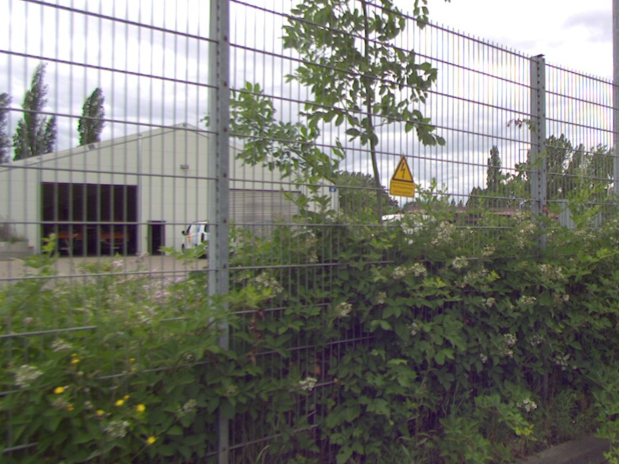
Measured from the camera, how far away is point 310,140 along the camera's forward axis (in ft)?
12.0

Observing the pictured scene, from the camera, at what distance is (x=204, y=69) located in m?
2.67

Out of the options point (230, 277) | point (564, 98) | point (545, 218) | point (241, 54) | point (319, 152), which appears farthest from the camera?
point (545, 218)

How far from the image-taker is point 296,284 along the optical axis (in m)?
3.16

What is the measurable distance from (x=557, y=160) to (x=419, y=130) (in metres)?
1.43

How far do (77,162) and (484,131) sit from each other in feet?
8.08

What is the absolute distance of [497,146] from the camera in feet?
12.4

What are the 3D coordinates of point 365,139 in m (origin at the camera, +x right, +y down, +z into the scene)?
(0.32, -0.49, 3.26)

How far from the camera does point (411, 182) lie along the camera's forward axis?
3401mm

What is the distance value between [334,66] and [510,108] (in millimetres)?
1511

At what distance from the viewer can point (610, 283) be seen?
4304mm

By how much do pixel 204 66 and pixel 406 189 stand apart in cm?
133

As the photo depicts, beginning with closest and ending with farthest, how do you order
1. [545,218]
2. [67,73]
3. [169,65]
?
[67,73] < [169,65] < [545,218]

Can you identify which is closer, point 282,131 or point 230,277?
point 230,277

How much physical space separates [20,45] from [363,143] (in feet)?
5.39

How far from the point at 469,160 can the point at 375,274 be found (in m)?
1.06

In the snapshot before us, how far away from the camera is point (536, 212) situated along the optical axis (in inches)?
159

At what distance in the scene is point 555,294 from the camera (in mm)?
4277

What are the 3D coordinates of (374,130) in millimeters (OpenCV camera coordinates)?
(397, -586, 3484)

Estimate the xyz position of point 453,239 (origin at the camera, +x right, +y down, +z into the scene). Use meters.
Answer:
(0.92, 0.05, 3.63)

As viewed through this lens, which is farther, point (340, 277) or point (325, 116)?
point (325, 116)

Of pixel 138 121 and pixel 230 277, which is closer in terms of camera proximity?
pixel 138 121

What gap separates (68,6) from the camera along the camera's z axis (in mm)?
2447
